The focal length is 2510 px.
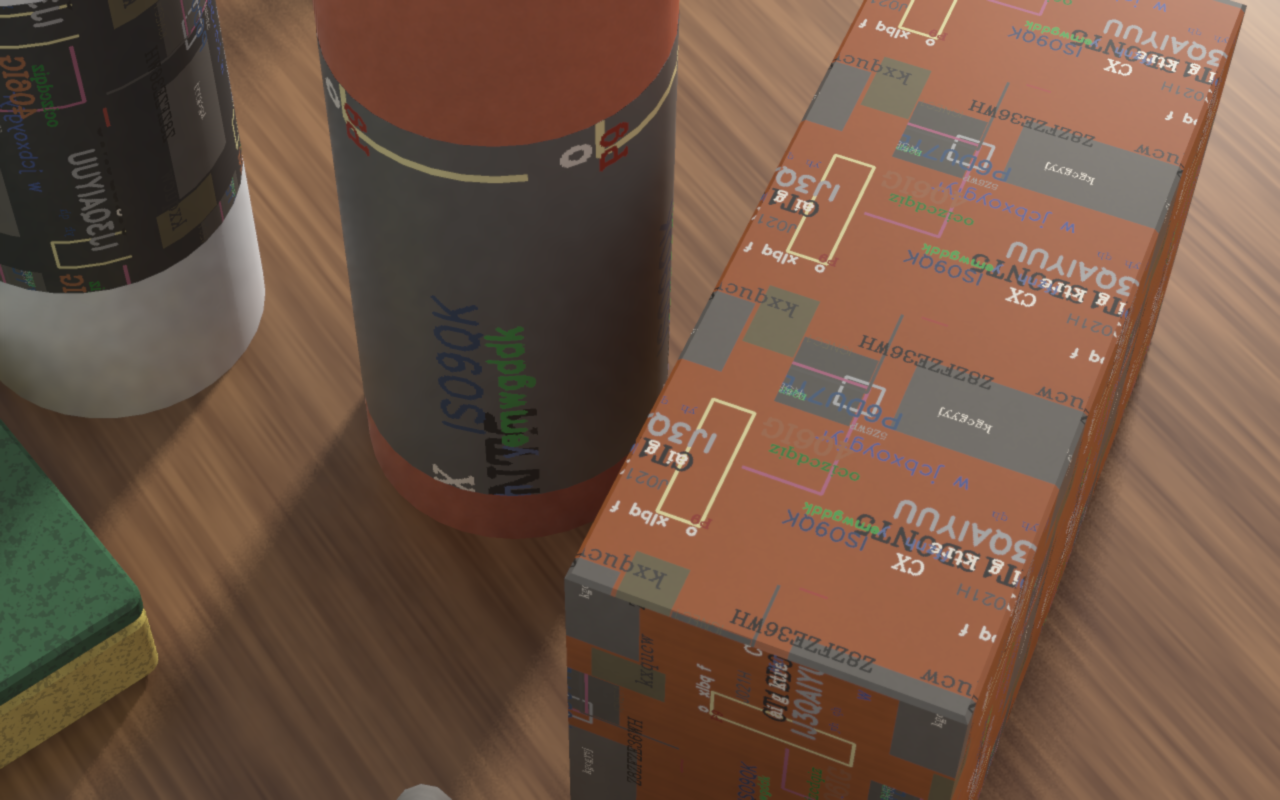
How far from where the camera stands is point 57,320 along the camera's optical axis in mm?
478

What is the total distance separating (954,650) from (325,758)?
144 mm

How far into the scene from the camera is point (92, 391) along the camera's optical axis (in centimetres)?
49.6

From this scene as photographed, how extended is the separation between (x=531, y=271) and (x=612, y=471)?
0.230ft

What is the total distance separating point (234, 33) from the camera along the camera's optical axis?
1.862 feet

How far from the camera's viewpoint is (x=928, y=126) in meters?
0.423

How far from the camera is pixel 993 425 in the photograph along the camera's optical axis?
0.386 m

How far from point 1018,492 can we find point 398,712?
0.460ft

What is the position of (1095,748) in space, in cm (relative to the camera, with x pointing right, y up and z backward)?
(8.4, -6.4, -46.2)

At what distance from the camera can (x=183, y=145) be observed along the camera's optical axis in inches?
17.97

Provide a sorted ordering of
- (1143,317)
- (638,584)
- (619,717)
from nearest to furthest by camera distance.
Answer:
(638,584), (619,717), (1143,317)

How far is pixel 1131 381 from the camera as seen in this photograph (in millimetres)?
492

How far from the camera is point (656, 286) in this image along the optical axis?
45.2 centimetres

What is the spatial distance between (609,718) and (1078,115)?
0.129 meters

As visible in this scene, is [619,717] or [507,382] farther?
[507,382]

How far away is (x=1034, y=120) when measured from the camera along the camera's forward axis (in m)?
0.424

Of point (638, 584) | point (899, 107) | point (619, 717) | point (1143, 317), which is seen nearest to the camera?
point (638, 584)

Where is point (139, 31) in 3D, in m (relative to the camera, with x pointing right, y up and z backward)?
(-0.085, 0.063, -0.428)

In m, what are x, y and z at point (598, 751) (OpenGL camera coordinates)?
(-0.007, -0.057, -0.409)

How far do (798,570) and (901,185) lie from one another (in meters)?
0.078

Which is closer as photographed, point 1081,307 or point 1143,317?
point 1081,307

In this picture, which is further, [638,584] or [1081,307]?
[1081,307]

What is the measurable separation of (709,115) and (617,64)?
6.43 inches
